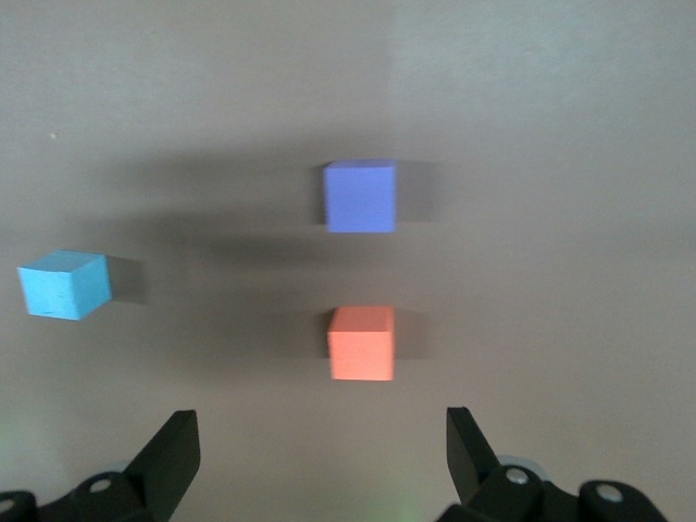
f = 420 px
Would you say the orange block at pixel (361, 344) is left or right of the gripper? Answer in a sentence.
Pretty sure it's right.
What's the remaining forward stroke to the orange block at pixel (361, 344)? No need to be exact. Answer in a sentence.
That'd be 27 cm.
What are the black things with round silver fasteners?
They are the two fingers of a gripper.
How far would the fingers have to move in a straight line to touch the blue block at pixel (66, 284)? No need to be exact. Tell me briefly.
Approximately 42 cm.
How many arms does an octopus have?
Eight arms
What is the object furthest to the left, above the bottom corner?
Cube
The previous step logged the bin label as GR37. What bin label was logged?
The logged bin label was GR37.
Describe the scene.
Three plain blocks, one light blue, one violet-blue and one orange, sit apart on a smooth grey surface. Soft shadows fall around them, and two black gripper fingers reach in from the bottom edge.
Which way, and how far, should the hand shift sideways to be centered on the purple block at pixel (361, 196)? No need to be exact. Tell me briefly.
Around 2 cm right.
